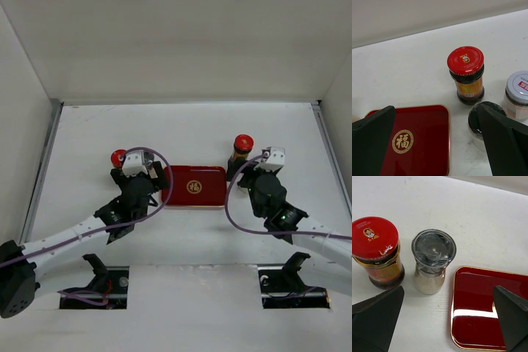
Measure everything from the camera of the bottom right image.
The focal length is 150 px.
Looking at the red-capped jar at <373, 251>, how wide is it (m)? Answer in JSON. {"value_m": 0.065}
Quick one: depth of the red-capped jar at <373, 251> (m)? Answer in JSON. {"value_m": 0.187}
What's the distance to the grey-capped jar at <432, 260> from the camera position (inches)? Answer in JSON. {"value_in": 8.0}
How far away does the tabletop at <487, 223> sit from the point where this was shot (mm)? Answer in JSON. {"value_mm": 442}
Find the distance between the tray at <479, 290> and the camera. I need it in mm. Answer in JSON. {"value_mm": 342}
